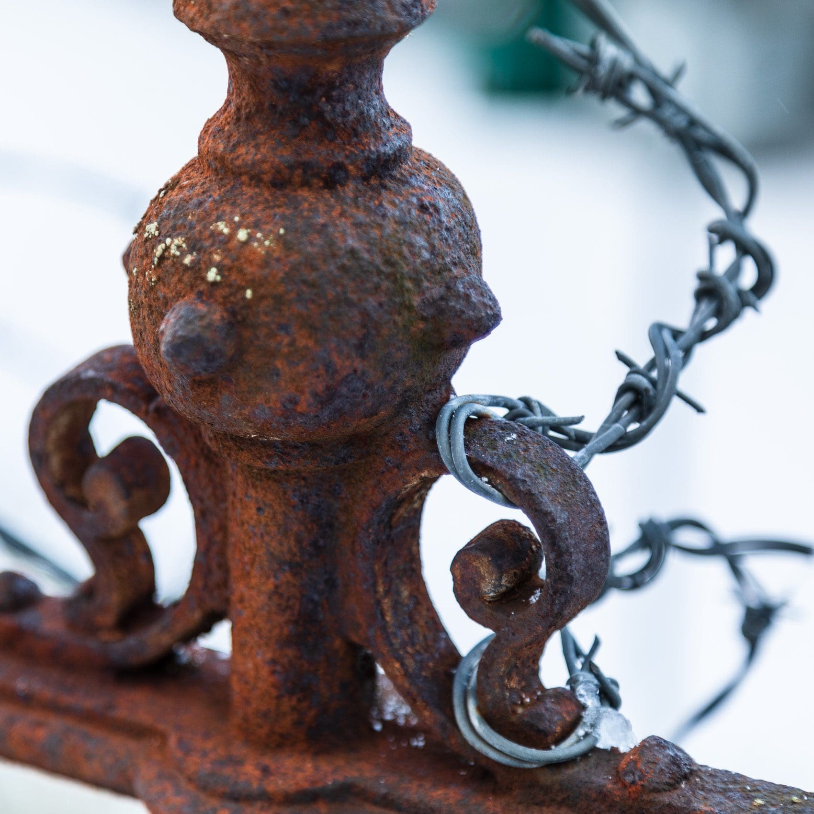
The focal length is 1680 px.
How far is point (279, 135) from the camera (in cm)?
32.5
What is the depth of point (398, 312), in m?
0.32
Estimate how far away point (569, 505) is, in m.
0.33
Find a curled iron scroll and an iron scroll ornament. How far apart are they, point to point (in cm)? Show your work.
Curled iron scroll: pixel (483, 584), depth ≈ 33.7 cm
Iron scroll ornament: pixel (377, 570), depth ≈ 35.3 cm
Offset across the image ≈ 2.2 cm
Depth offset = 35.3 - 33.7 = 1.6 cm
Total distance = √(offset across the image² + depth offset²) = √(2.2² + 1.6²) = 2.7 cm
